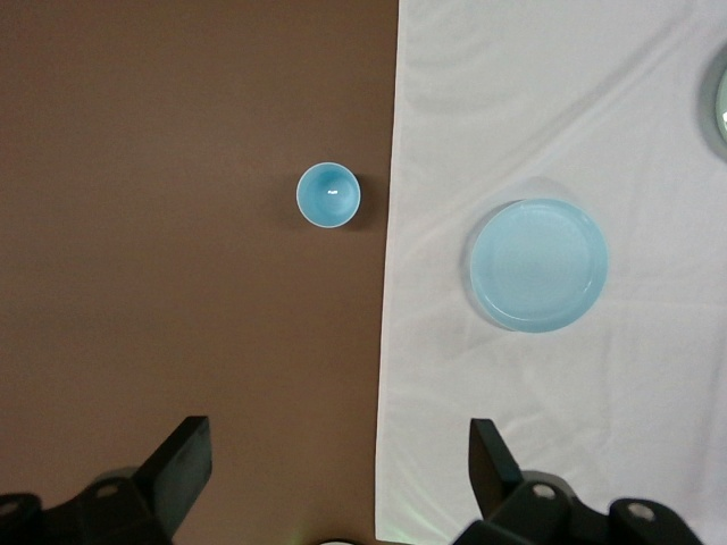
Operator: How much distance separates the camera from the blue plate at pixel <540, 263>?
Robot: 60.2 centimetres
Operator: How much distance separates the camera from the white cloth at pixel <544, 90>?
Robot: 56.9 centimetres
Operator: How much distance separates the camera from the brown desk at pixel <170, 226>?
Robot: 62.0 centimetres
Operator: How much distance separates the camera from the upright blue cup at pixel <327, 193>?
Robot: 59.9 centimetres
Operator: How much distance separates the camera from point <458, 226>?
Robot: 60.2 centimetres
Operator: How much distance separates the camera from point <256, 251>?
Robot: 62.1 centimetres
